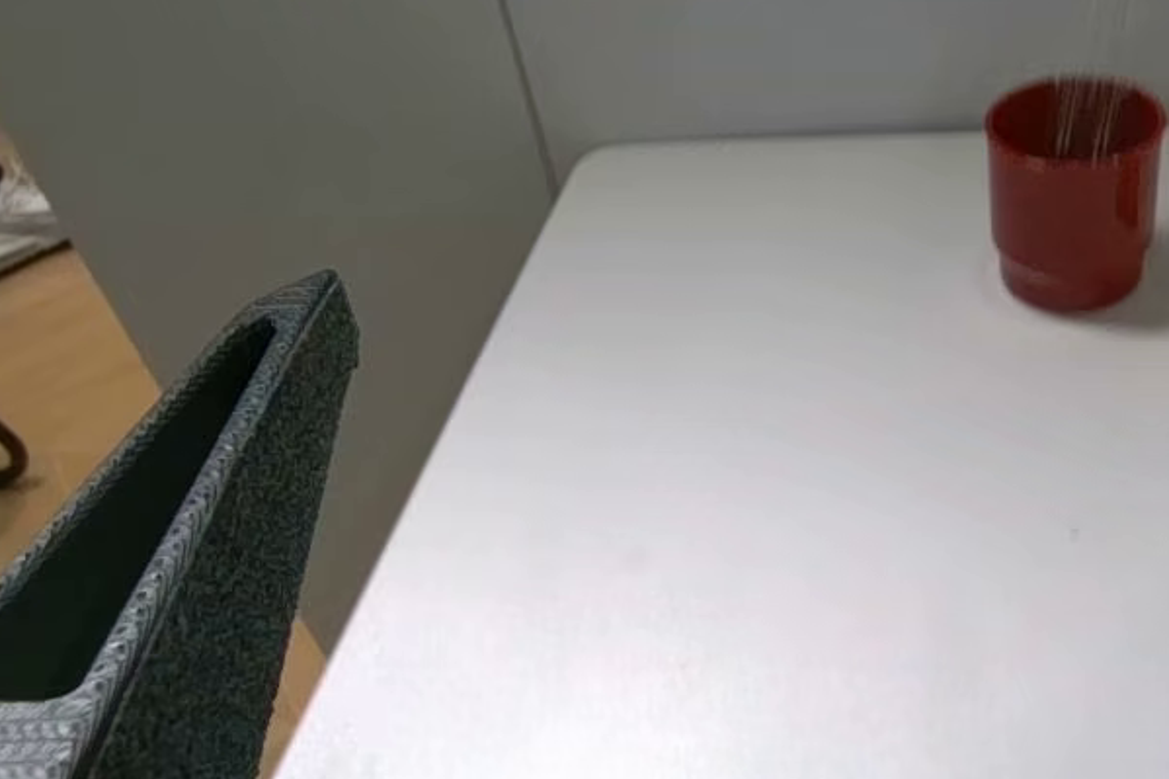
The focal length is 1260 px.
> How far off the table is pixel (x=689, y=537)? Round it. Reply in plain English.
It's 0 cm up.
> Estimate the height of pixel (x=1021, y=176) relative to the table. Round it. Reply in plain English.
It's 7 cm up.
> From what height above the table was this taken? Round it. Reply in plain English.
The camera is at 40 cm.
